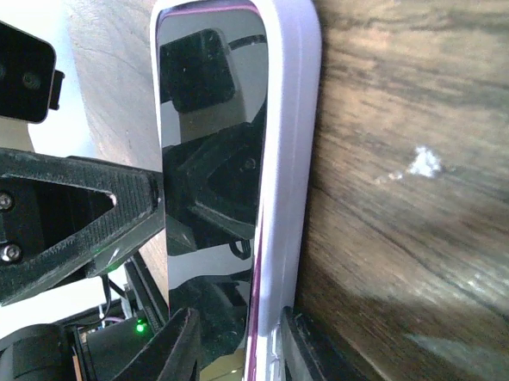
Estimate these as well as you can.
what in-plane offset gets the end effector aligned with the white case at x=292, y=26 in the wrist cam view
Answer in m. 0.009 meters to the right, then 0.076 meters up
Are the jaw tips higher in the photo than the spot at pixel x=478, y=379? yes
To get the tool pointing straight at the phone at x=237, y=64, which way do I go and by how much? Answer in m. 0.001 meters to the left, then 0.068 meters up
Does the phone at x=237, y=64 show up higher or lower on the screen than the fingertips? higher
